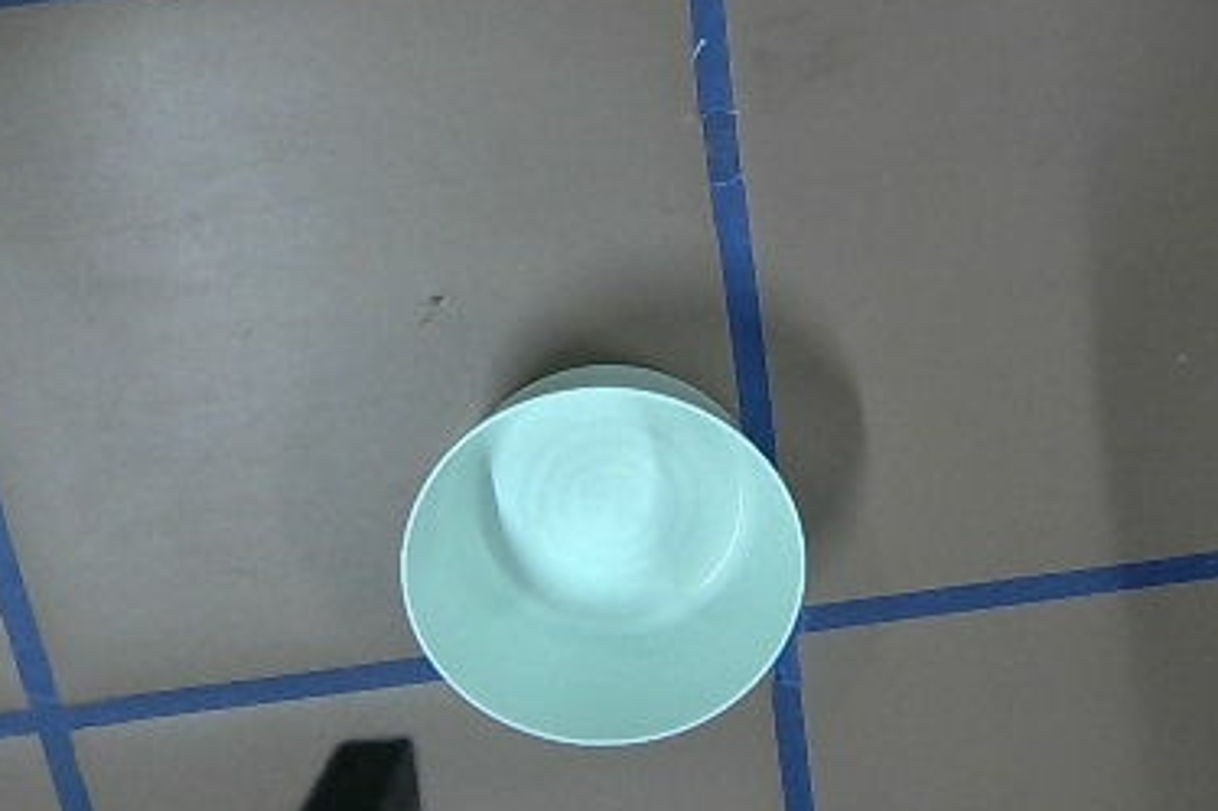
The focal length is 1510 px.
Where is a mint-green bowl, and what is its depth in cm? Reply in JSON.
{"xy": [600, 558], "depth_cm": 48.9}
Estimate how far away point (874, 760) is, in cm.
52.2
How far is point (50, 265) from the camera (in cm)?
45.2
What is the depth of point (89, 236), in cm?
44.9
